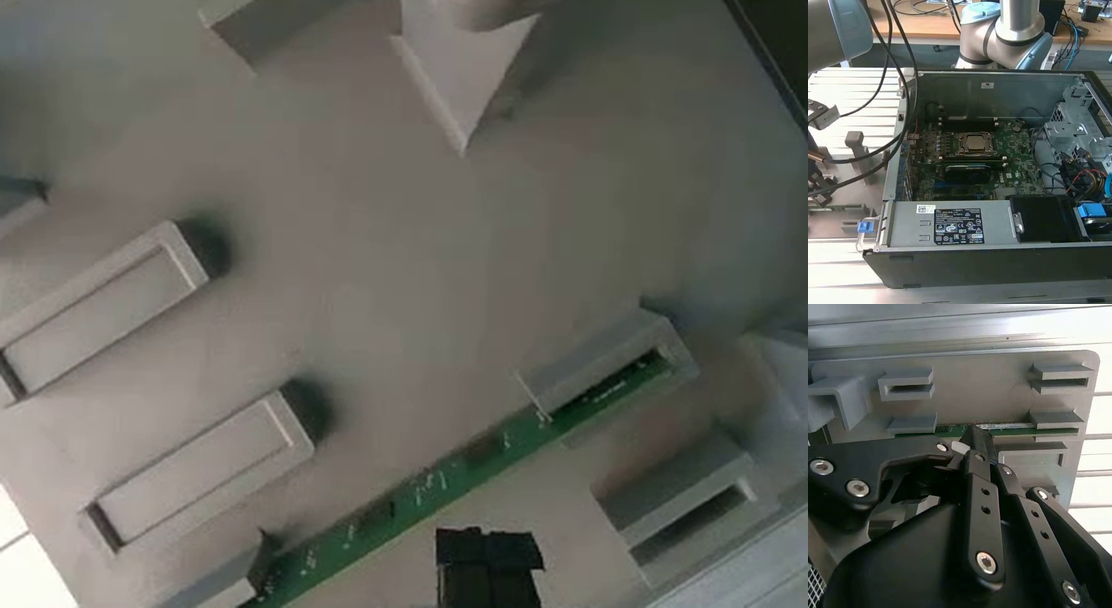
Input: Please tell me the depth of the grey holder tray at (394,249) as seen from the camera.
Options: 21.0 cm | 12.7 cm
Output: 21.0 cm
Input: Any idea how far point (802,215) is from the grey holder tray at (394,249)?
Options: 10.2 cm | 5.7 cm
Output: 10.2 cm
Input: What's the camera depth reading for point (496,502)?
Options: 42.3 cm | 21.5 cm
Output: 21.5 cm
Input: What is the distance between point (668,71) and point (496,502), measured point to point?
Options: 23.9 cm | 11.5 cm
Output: 11.5 cm
